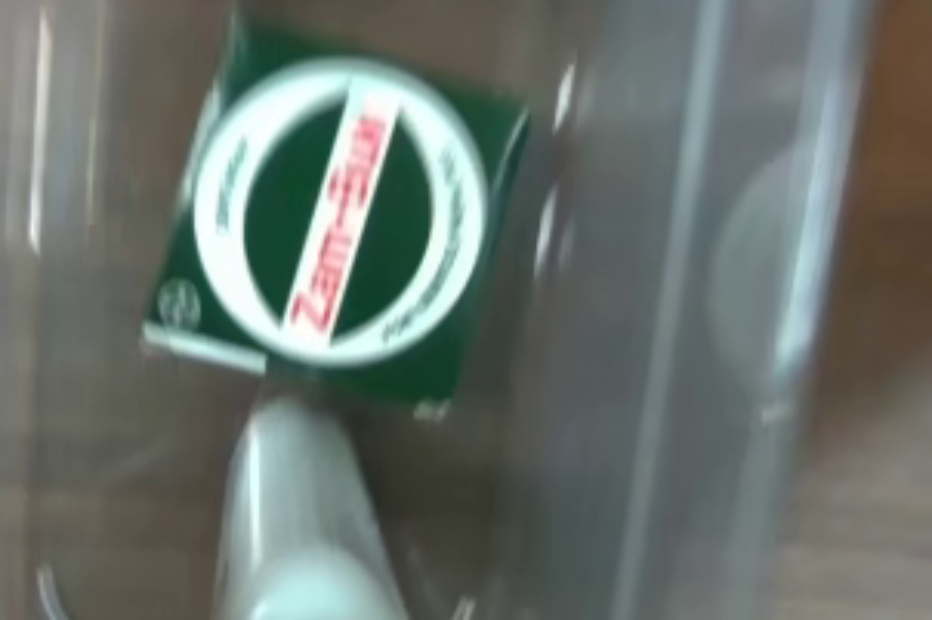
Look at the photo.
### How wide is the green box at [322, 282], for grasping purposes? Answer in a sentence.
The real width of the green box at [322, 282] is roughly 0.060 metres.

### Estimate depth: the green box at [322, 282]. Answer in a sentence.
In camera coordinates, the green box at [322, 282] has a depth of 0.195 metres.

